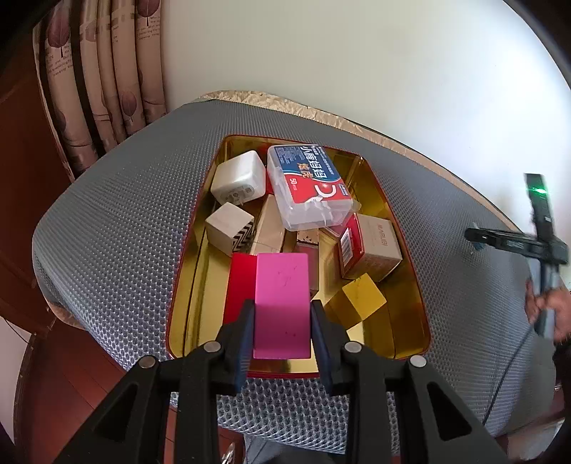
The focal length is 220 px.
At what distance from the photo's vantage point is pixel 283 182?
18.7 cm

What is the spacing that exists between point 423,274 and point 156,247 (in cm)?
29.3

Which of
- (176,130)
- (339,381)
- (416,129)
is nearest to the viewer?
(339,381)

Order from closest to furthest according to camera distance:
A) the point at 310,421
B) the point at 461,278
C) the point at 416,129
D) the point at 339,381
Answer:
the point at 339,381
the point at 310,421
the point at 461,278
the point at 416,129

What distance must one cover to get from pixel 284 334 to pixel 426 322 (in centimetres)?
11.2

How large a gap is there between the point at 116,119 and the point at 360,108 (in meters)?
0.71

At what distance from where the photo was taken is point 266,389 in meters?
0.14

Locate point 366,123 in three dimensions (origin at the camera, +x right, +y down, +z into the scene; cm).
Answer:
(20.6, -29.4, 44.5)

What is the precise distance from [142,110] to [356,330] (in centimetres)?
82.5

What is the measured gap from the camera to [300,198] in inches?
6.88

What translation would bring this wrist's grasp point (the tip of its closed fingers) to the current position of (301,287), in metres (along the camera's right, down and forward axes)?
(0.011, -0.012, -0.017)

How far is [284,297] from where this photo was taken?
4.41 inches

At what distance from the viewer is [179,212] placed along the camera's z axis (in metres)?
0.22

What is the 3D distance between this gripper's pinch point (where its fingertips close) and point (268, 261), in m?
0.03

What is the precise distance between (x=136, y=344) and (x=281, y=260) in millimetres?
141

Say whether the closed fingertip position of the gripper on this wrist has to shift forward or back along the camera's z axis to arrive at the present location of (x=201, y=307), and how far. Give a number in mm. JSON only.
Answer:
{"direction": "forward", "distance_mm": 38}

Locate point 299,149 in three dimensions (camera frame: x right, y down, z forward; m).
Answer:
(0.018, -0.098, 0.209)

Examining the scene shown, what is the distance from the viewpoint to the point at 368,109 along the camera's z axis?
0.41 m

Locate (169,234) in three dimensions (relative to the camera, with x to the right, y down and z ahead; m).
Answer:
(-0.113, -0.010, 0.201)

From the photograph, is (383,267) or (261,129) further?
(261,129)

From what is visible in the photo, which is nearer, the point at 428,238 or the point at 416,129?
the point at 428,238

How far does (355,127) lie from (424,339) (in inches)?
17.55

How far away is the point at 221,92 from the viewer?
0.45 m

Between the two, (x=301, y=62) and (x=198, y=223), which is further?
(x=301, y=62)

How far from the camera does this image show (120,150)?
0.28 m

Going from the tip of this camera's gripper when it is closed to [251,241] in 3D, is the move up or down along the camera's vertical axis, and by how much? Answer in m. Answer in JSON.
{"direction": "up", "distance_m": 0.038}

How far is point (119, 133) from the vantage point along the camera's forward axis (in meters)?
0.49
